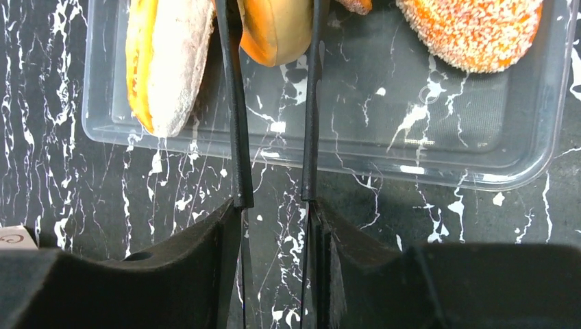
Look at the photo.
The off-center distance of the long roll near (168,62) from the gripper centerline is 7.2 cm left.
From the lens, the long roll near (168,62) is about 19.8 cm away.
